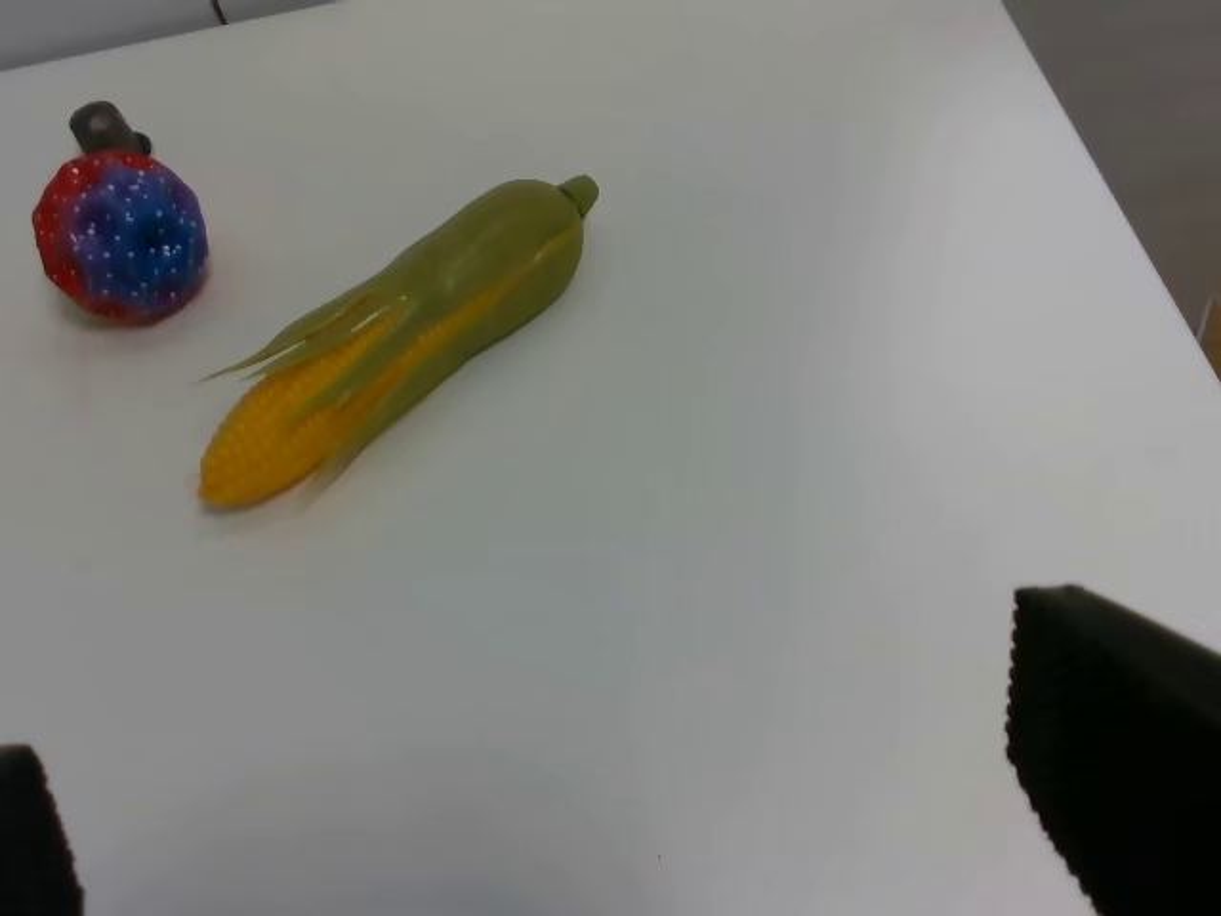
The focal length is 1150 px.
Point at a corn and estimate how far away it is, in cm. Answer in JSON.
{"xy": [392, 334], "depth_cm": 41.8}
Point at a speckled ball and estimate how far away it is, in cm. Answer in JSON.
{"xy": [121, 237], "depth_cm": 44.4}
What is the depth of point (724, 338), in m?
0.45
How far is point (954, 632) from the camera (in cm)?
36.0
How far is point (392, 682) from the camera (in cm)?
37.1
